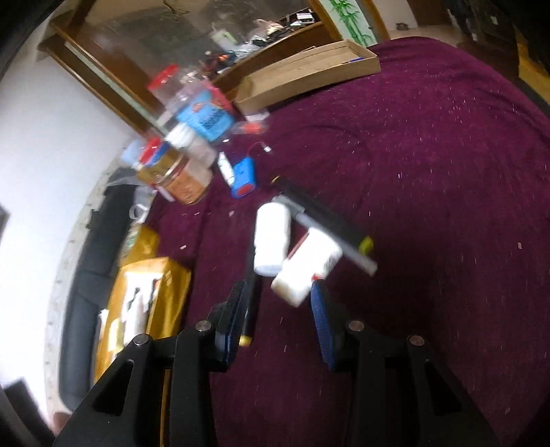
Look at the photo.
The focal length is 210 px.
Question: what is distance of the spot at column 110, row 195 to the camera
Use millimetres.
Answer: about 1079 mm

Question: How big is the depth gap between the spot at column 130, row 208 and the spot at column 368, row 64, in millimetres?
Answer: about 854 mm

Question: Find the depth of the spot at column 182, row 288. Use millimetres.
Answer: about 248 mm

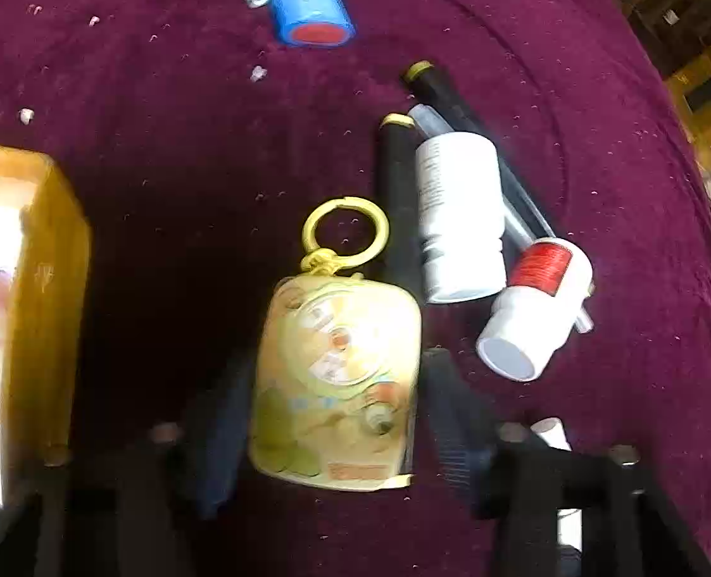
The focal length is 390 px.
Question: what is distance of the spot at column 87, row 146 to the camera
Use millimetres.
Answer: about 119 mm

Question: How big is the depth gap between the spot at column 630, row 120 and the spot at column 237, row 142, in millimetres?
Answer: about 141 mm

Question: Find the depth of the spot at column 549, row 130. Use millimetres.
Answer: about 219 mm

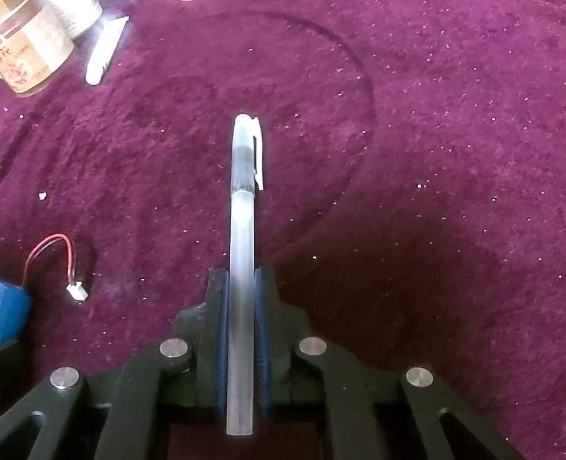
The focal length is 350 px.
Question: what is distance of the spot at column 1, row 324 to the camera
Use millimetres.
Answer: about 124 mm

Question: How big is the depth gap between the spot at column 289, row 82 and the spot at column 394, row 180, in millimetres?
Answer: about 42 mm

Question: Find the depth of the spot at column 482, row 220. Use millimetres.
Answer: about 132 mm

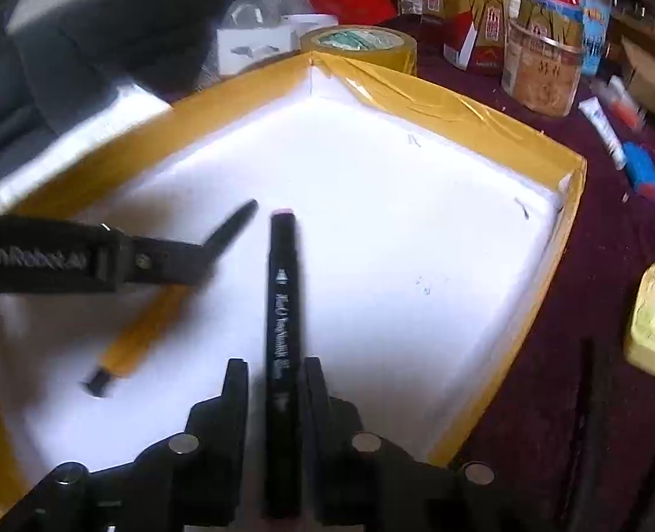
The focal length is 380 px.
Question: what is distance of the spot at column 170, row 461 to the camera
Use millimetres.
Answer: about 67 mm

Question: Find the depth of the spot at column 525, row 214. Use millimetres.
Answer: about 211 mm

